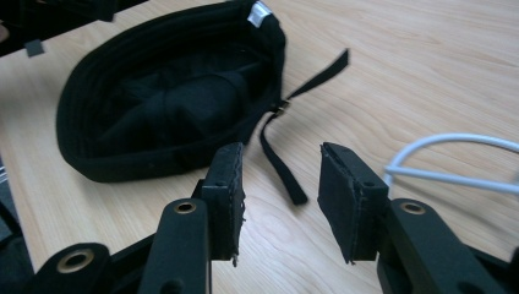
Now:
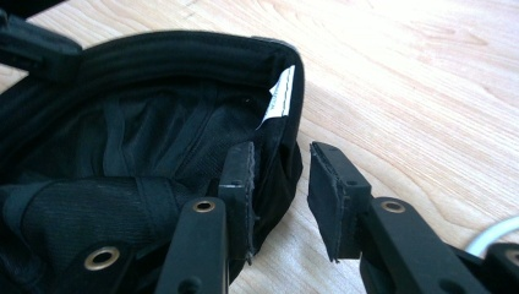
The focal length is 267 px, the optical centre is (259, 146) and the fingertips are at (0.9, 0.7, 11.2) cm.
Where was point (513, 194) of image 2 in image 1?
[437, 125]
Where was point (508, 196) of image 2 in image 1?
[434, 126]
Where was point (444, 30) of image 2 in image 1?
[411, 33]
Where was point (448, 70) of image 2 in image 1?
[410, 58]
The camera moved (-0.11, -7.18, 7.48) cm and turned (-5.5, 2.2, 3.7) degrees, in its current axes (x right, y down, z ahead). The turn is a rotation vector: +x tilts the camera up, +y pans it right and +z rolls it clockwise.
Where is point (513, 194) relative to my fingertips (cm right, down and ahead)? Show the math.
Match in image 1: (437, 125)
Lens distortion: small
Without the rotation = (437, 125) rotated by (5.5, -2.2, -3.7) degrees = (422, 89)
Parallax in y = 89 - 194 = -105 px
Pixels from centre = 89 - 146 = -57 px
Depth = (focal length * move down - pixels from centre * move ahead) / parallax = (267 * (-7.18) - (-57) * 7.48) / (-105) = (-1917.06 - (-426.36)) / (-105) = -1490.7 / (-105) = 14.2 cm
Right of the camera ~ 13.7 cm
Down from the camera ~ 2.5 cm
From the fingertips = (right, down, depth) - fingertips = (13.7, 2.5, 14.2) - (0.9, 0.7, 11.2) = (12.8, 1.8, 3.0) cm
If I closed now, would that point be between the fingertips? no
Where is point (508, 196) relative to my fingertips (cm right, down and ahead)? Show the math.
Match in image 1: (434, 126)
Lens distortion: small
Without the rotation = (434, 126) rotated by (5.5, -2.2, -3.7) degrees = (420, 90)
Parallax in y = 90 - 196 = -106 px
Pixels from centre = 90 - 146 = -56 px
Depth = (focal length * move down - pixels from centre * move ahead) / parallax = (267 * (-7.18) - (-56) * 7.48) / (-106) = (-1917.06 - (-418.88)) / (-106) = -1498.18 / (-106) = 14.1 cm
Right of the camera ~ 13.3 cm
Down from the camera ~ 2.7 cm
From the fingertips = (right, down, depth) - fingertips = (13.3, 2.7, 14.1) - (0.9, 0.7, 11.2) = (12.4, 2.0, 2.9) cm
If I closed now, would that point be between the fingertips? no
